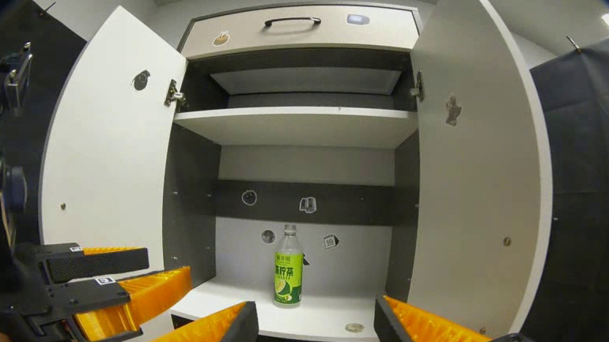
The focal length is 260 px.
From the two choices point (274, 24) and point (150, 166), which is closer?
point (150, 166)

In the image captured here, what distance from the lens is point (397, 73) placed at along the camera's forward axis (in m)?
0.54

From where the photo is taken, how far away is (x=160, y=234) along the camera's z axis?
40.8 centimetres

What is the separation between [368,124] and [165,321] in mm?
614

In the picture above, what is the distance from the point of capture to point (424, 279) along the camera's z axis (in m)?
0.30

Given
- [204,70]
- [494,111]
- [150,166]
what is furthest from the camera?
[204,70]

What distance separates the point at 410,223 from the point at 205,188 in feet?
1.59

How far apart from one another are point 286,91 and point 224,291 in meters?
0.63

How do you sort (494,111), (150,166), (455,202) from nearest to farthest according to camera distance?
(494,111)
(455,202)
(150,166)

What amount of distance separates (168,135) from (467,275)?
0.53 meters

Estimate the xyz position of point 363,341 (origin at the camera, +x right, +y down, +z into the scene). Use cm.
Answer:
(10.2, 33.6, 33.6)

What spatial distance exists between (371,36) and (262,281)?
2.330 ft

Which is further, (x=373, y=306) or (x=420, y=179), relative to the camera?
(x=373, y=306)

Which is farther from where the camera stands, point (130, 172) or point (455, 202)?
point (130, 172)

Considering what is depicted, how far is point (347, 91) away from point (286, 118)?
30.3cm

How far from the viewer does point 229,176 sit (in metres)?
0.66

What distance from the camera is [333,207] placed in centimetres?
62.1

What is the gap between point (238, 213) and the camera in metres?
0.64

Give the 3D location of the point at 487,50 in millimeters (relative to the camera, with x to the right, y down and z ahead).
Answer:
(179, -142, 173)

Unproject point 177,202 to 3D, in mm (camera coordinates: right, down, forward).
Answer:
(-269, 71, 482)

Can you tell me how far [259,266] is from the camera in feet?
2.02

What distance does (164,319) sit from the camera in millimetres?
371

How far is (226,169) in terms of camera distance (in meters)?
0.67
